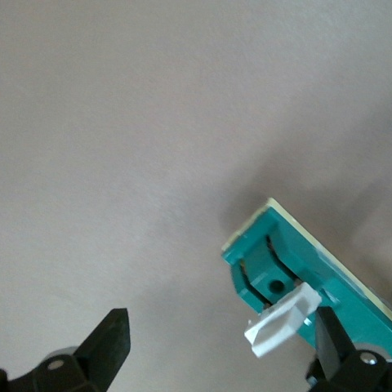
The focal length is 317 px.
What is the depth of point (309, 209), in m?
0.200
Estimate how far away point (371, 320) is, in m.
0.180
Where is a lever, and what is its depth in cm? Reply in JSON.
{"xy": [281, 323], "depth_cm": 14.5}
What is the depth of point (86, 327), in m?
0.251
